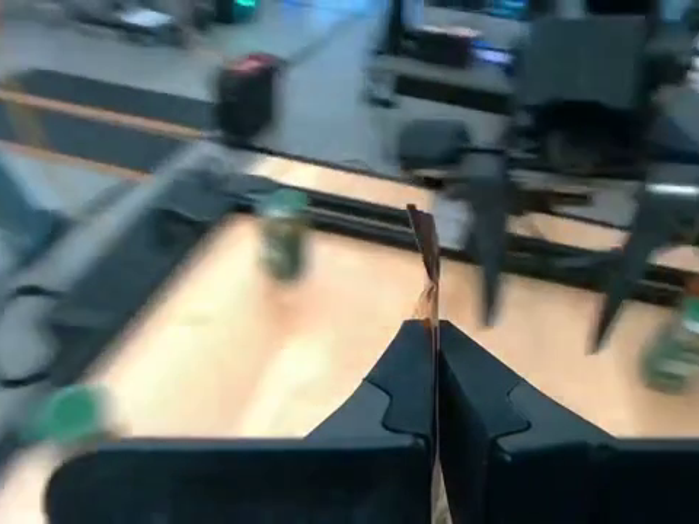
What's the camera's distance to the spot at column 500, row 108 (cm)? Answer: 84.1cm.
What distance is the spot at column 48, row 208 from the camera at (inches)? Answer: 80.3in.
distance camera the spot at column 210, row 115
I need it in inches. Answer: 112.9in.
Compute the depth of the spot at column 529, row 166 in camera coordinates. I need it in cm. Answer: 23.3cm.
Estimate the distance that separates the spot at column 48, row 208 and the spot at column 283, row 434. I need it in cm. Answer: 203.7cm.
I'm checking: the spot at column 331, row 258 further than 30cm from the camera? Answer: Yes.
